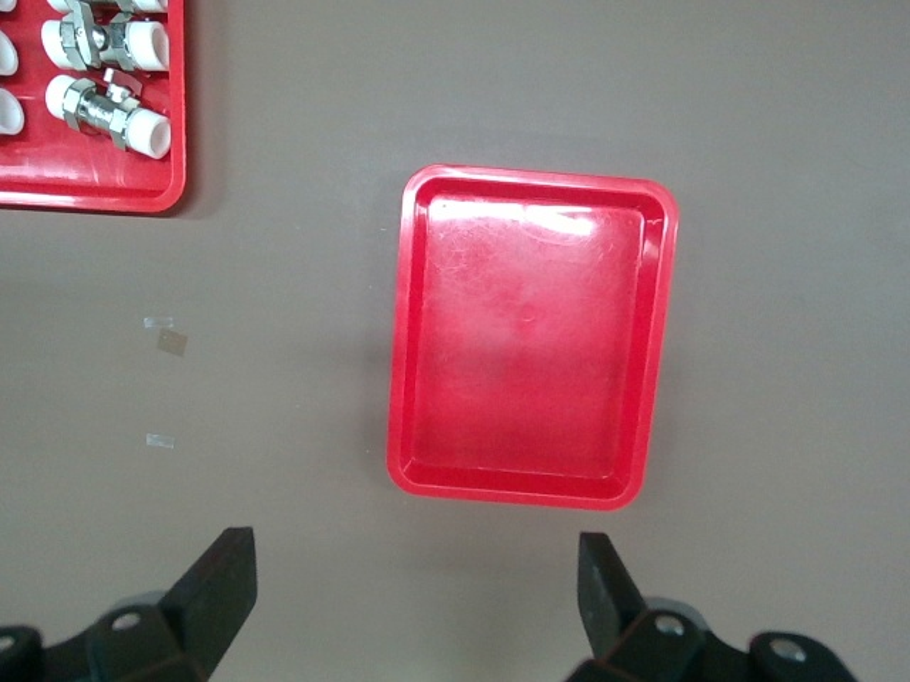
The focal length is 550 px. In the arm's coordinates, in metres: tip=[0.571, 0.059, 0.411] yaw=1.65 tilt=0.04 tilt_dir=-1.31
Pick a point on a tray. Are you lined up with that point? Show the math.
Tray: at (532, 301)
Where the gripper would land: (459, 352)
Gap right in the picture ≈ 0.074 m
Gap up in the picture ≈ 0.051 m
Picture right, in the arm's axes = (cos(yaw), sin(yaw)) = (cos(1.65), sin(1.65)) = (-0.079, 0.997)
Picture up, in the arm's axes = (-sin(yaw), cos(yaw)) = (-0.997, -0.079)
Move = gap right * picture right + gap up * picture up = 0.074 * (-0.079, 0.997) + 0.051 * (-0.997, -0.079) = (-0.057, 0.070) m
Goal = tip + move = (0.571, 0.059) + (-0.057, 0.070) = (0.514, 0.129) m
Length of the move = sqrt((-0.057)^2 + 0.070^2) = 0.090 m
Lined up (within 0.02 m)? 0.090 >= 0.02, so no
